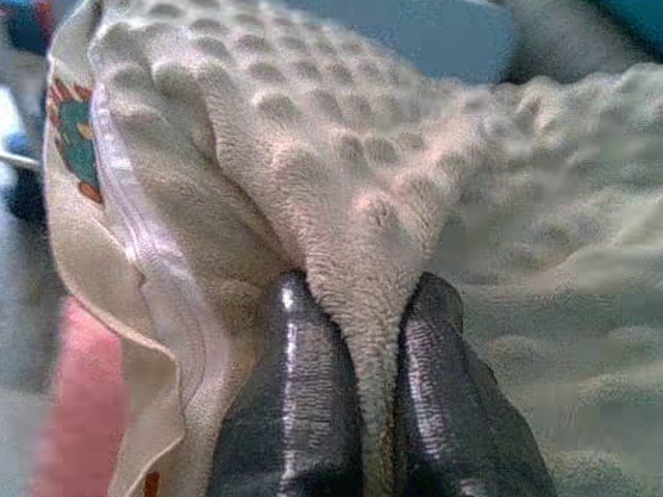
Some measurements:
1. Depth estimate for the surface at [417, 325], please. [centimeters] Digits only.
7.4
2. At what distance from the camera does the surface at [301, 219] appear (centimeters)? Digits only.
9.0
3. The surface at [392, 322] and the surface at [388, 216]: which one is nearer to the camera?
surface at [392, 322]
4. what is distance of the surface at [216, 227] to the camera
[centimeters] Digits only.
11.1
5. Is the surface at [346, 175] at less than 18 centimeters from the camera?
Yes
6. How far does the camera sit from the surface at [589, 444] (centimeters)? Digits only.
9.0
